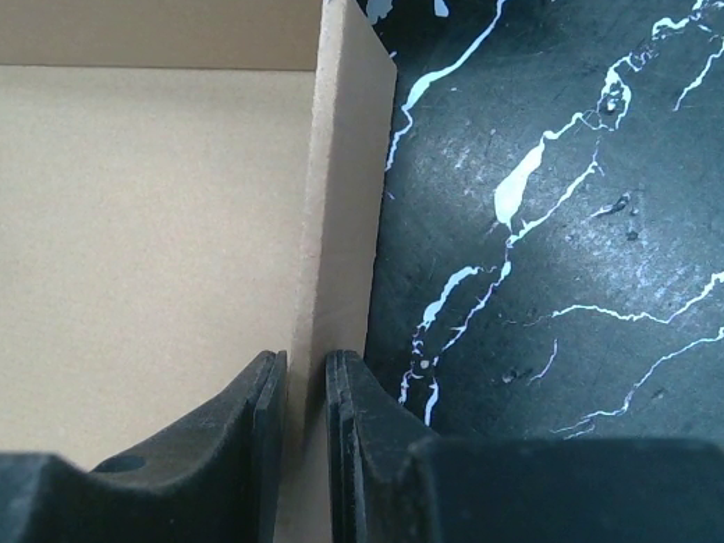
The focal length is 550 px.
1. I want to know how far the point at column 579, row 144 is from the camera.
6.7 in
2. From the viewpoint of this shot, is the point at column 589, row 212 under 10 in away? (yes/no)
yes
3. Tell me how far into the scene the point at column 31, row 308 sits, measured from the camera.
8.7 in
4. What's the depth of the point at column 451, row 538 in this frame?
1.2 in
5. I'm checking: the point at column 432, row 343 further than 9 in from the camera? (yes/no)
no
